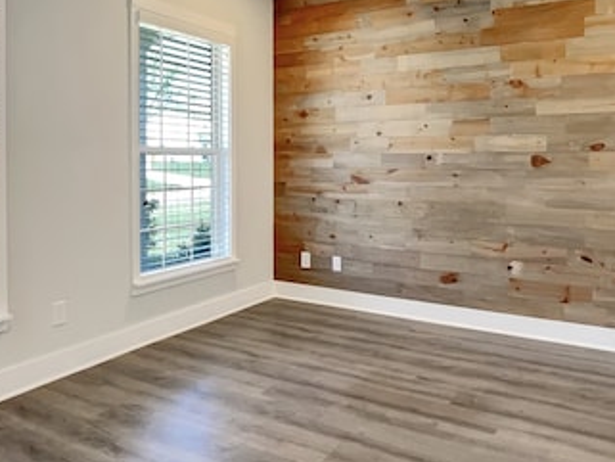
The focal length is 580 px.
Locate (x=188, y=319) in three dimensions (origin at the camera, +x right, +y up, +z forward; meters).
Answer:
(-0.87, -0.65, 4.24)

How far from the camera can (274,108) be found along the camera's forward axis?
16.9 feet

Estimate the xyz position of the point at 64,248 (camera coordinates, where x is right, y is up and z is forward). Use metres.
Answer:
(-1.39, -0.11, 3.36)

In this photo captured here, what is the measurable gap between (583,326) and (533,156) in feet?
3.92

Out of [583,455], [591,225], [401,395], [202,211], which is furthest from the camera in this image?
[202,211]

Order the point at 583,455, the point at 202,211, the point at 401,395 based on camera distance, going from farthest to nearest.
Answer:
the point at 202,211
the point at 401,395
the point at 583,455

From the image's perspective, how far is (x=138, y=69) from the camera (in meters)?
3.77

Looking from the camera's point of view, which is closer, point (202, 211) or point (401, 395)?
point (401, 395)

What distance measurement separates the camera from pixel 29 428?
8.68 ft

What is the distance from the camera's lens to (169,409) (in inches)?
111

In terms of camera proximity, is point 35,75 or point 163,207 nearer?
point 35,75

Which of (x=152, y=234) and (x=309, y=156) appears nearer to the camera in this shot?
(x=152, y=234)

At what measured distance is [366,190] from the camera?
469 cm

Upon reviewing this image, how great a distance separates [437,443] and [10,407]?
6.86 feet

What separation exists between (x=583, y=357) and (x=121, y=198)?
10.1 ft

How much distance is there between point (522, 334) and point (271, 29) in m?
3.23

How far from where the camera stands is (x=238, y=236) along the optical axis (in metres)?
4.76

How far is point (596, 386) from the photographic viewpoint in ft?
10.1

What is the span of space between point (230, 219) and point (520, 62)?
242 centimetres

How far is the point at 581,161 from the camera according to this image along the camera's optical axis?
375 cm

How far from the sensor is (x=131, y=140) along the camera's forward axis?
12.3 ft

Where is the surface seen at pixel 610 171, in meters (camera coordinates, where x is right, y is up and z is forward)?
(1.93, 0.37, 3.66)

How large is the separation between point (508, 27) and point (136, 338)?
3.26m
